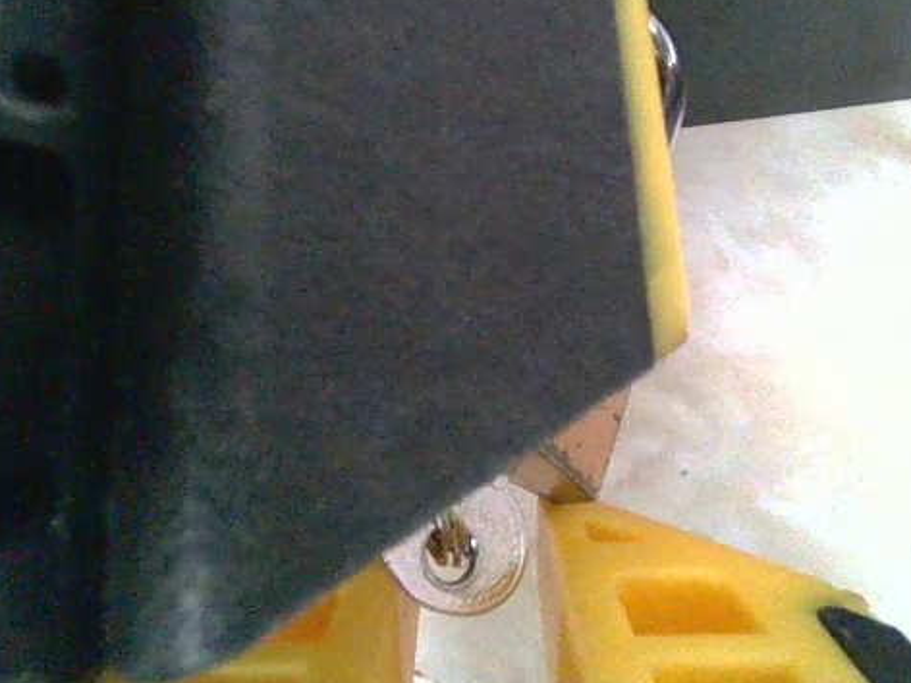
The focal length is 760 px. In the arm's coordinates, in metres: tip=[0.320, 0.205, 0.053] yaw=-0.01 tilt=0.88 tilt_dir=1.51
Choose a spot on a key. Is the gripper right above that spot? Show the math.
Key: at (473, 550)
Where the gripper would land: (482, 530)
Error right in the picture ≈ -0.002 m
Error up in the picture ≈ -0.003 m
Picture right, in the arm's axes = (cos(yaw), sin(yaw)) = (cos(-0.01), sin(-0.01)) = (1.000, -0.010)
Picture up, in the arm's axes = (-sin(yaw), cos(yaw)) = (0.010, 1.000)
Move = error right · picture right + error up · picture up = -0.002 · (1.000, -0.010) + (-0.003) · (0.010, 1.000) = (-0.002, -0.003) m
Goal = tip + move = (0.320, 0.205) + (-0.002, -0.003) = (0.318, 0.202) m
Length of the move = √((-0.002)² + (-0.003)²) = 0.004 m
Lined up (within 0.02 m)? 0.004 < 0.02, so yes
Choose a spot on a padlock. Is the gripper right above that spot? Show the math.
Padlock: at (578, 452)
Where the gripper would land: (482, 530)
Error right in the picture ≈ 0.008 m
Error up in the picture ≈ 0.006 m
Picture right, in the arm's axes = (cos(yaw), sin(yaw)) = (cos(-0.01), sin(-0.01)) = (1.000, -0.010)
Picture up, in the arm's axes = (-sin(yaw), cos(yaw)) = (0.010, 1.000)
Move = error right · picture right + error up · picture up = 0.008 · (1.000, -0.010) + 0.006 · (0.010, 1.000) = (0.008, 0.006) m
Goal = tip + move = (0.320, 0.205) + (0.008, 0.006) = (0.328, 0.211) m
Length of the move = √(0.008² + 0.006²) = 0.010 m
Lined up (within 0.02 m)? 0.010 < 0.02, so yes
